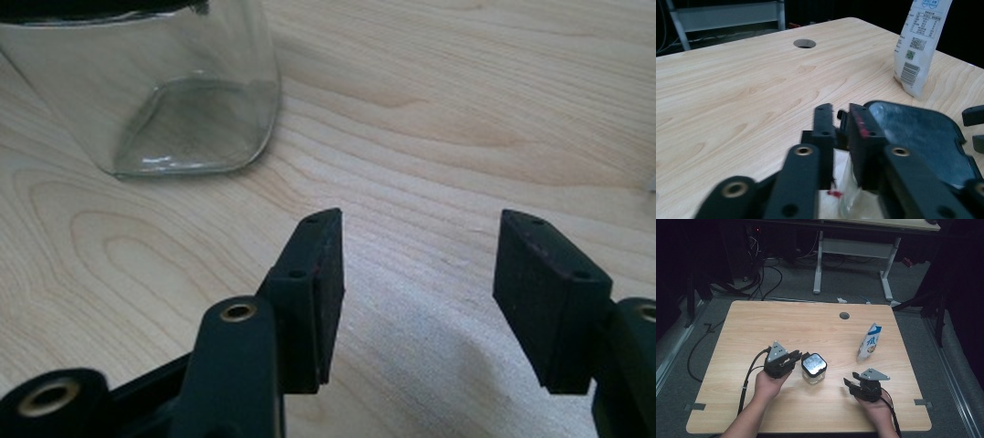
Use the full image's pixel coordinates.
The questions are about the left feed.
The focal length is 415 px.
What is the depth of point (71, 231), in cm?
15.2
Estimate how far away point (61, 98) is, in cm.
13.2
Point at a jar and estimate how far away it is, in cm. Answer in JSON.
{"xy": [164, 86], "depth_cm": 13.4}
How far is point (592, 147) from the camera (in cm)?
16.9
